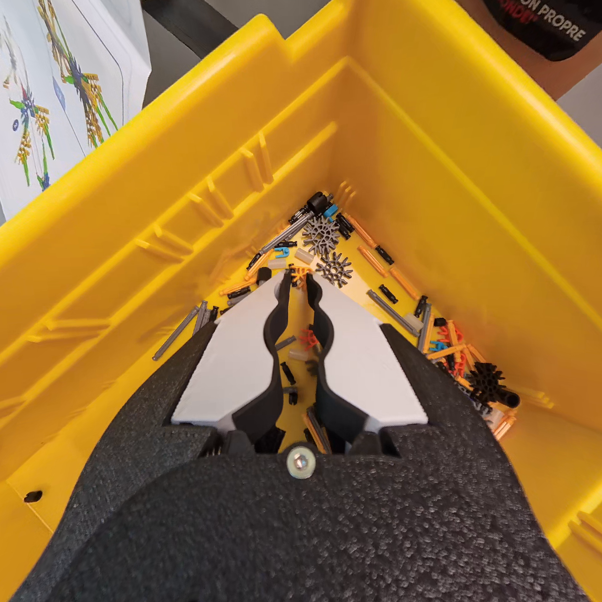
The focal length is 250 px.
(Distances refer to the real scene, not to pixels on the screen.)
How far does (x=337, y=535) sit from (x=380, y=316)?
0.417ft

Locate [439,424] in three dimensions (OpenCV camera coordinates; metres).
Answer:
(0.034, 0.031, 0.063)

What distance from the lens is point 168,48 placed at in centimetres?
16.6

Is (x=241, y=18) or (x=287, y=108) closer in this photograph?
(x=287, y=108)

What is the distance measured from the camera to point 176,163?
0.234 feet

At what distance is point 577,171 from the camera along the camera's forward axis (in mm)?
62

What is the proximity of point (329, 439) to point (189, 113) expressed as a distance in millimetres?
165

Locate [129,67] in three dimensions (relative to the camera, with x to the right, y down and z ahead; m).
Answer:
(-0.047, -0.064, 0.069)

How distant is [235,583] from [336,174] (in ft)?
0.508

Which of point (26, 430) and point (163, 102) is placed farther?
point (26, 430)

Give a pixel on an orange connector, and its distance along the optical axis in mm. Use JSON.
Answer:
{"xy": [299, 273], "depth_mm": 156}

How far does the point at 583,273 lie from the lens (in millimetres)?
78

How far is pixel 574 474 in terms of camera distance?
0.382ft

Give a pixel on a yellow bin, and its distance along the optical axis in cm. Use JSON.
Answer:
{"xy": [423, 136], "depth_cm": 8.6}

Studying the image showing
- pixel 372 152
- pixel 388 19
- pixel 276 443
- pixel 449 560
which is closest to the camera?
pixel 449 560

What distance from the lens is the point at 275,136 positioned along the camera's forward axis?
0.091m

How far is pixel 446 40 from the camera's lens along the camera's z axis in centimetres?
6.4

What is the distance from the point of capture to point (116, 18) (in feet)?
0.216

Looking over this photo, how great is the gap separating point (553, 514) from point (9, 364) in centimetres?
22.3
